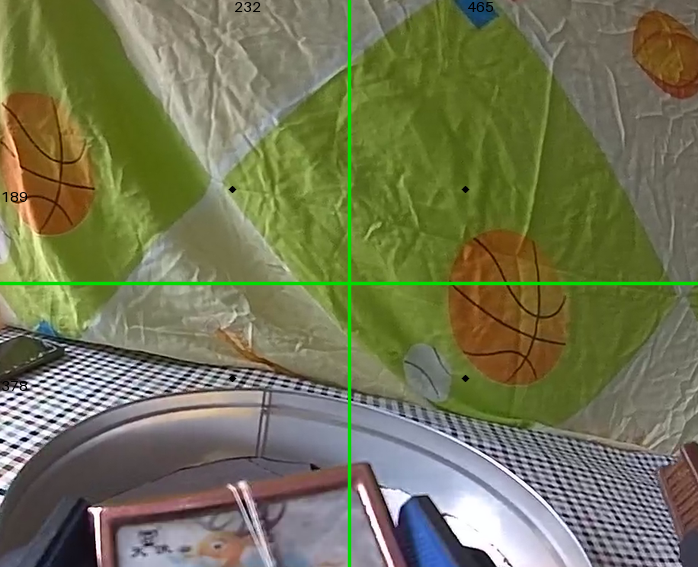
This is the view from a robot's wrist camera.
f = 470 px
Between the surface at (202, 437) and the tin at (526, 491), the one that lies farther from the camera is the surface at (202, 437).
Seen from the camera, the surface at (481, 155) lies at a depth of 44.5 centimeters.
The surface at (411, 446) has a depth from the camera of 28.9 centimeters.
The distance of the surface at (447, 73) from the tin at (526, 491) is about 37.9 centimeters.
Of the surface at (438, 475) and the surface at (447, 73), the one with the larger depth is the surface at (447, 73).
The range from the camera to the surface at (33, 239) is 42.3 centimeters.
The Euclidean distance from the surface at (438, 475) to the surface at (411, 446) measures 2.7 centimeters.
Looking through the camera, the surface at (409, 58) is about 42.7 centimeters away.
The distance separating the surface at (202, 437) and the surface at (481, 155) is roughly 36.5 centimeters.
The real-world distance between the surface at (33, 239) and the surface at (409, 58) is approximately 43.6 centimeters.
